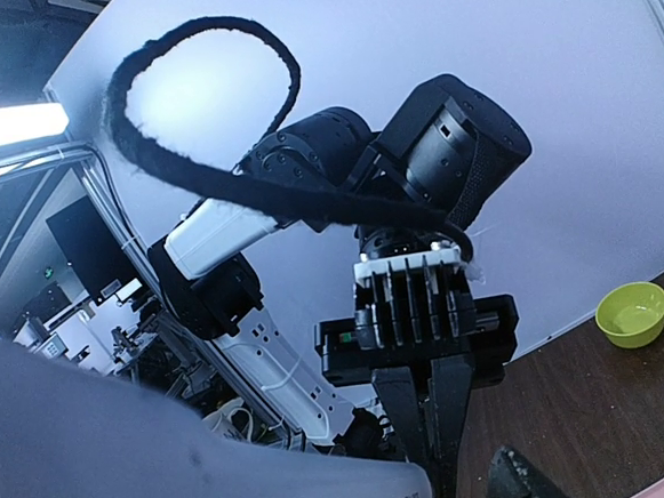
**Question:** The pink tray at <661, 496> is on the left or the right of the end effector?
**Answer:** right

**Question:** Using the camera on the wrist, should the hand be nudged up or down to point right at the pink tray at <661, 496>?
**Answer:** down

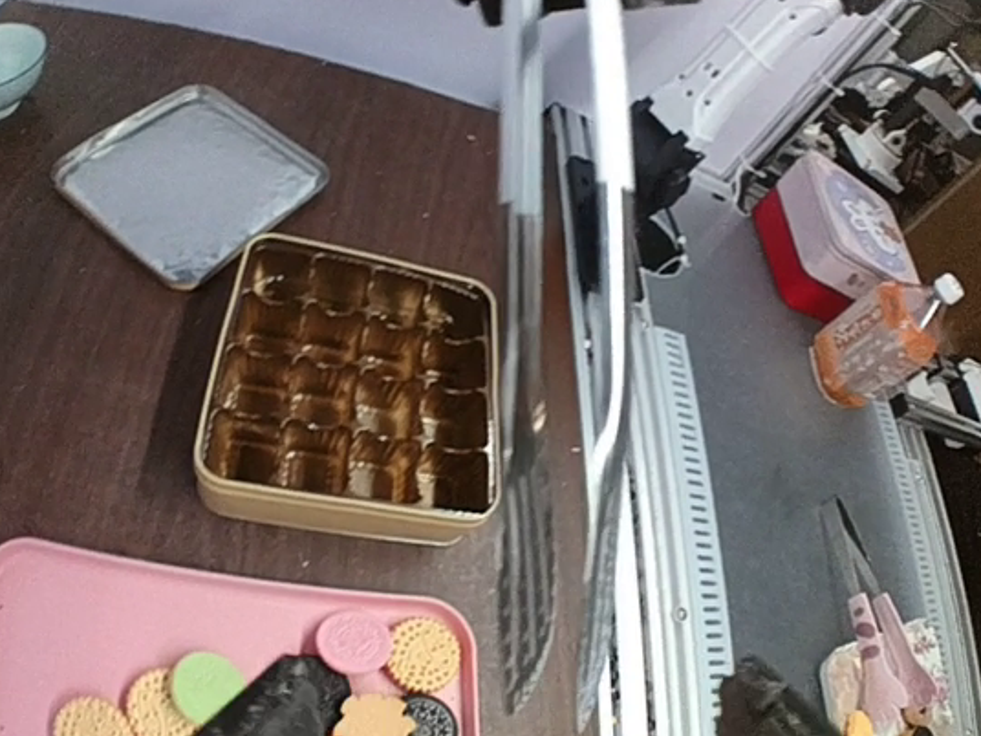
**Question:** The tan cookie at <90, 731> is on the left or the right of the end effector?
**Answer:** left

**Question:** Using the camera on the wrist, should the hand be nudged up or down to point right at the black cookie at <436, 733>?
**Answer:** down

